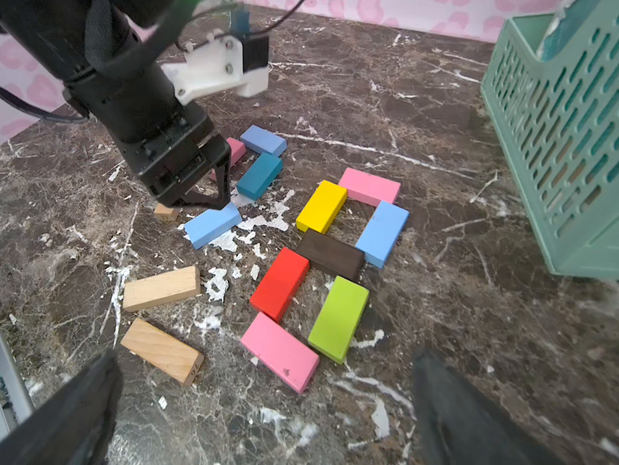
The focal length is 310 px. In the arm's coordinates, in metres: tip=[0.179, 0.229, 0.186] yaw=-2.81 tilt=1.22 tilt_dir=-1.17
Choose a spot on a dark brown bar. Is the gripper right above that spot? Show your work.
Dark brown bar: at (330, 256)
Where the gripper would land: (308, 443)
Offset right in the image: about 0.034 m
Offset up in the image: about 0.131 m
Image right, in the arm's axes = (cos(yaw), sin(yaw)) = (cos(-2.81), sin(-2.81)) = (-0.946, -0.326)
Image up, in the arm's axes = (-sin(yaw), cos(yaw)) = (0.326, -0.946)
Move = offset right * image right + offset up * image up = 0.034 * (-0.946, -0.326) + 0.131 * (0.326, -0.946) = (0.011, -0.135) m
Goal = tip + move = (0.179, 0.229) + (0.011, -0.135) = (0.190, 0.094) m
Distance to move = sqrt(0.011^2 + (-0.135)^2) = 0.135 m
Lined up (within 0.02 m)? 0.135 >= 0.02, so no
